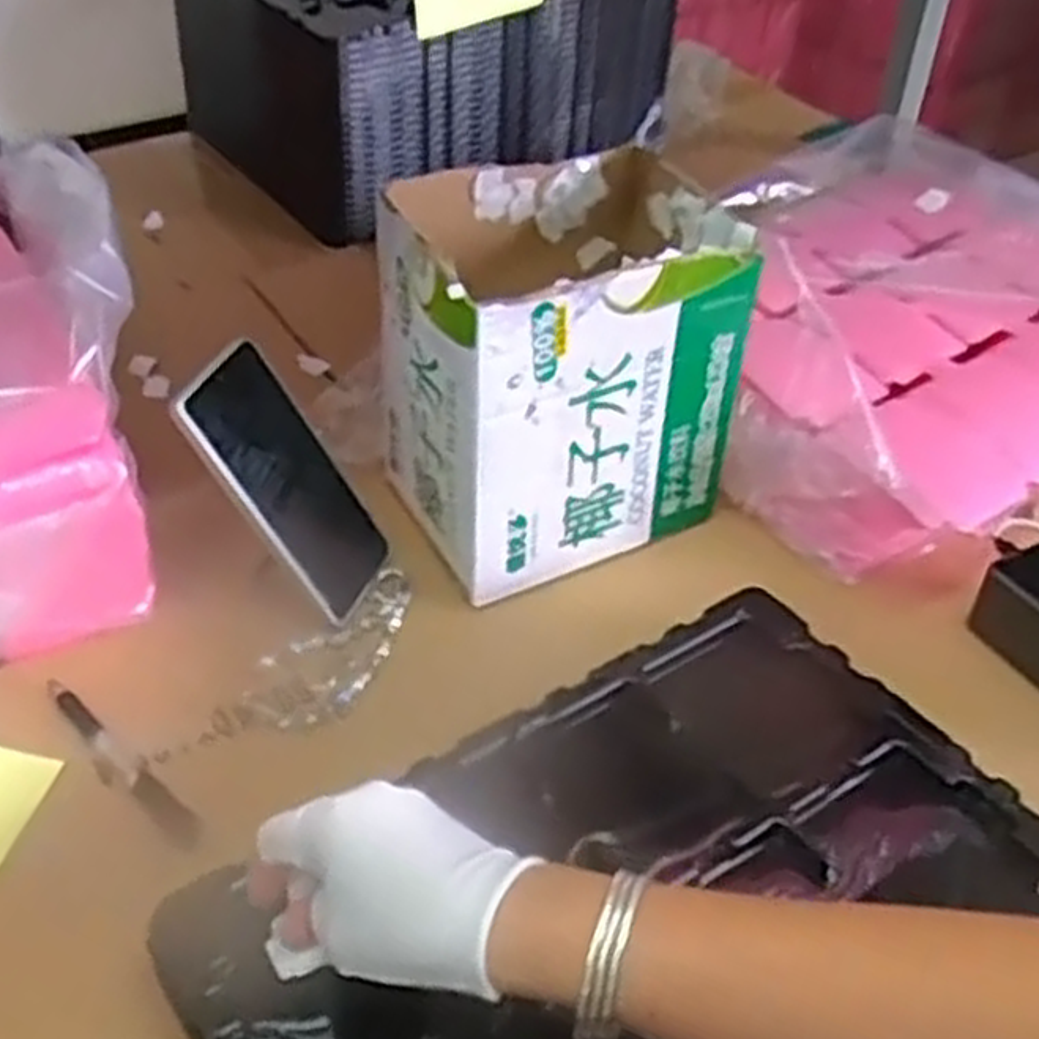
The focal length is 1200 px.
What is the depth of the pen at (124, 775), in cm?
62.7
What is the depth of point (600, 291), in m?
0.648
